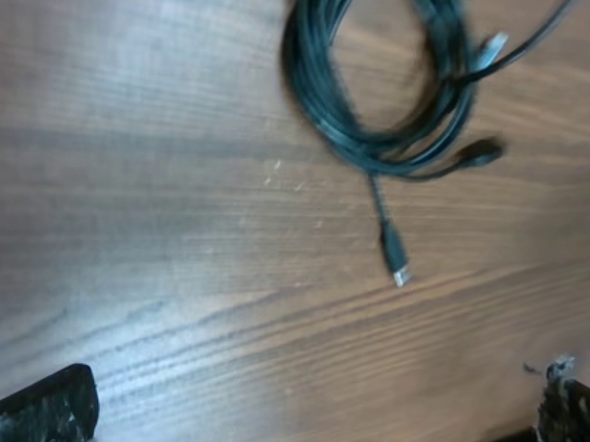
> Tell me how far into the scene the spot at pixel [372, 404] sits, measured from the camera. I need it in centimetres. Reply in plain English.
Close to 35.9 cm.
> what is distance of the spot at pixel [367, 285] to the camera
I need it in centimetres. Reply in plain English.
Its depth is about 31.8 cm.
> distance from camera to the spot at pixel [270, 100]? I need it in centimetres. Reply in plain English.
Its depth is about 24.9 cm.
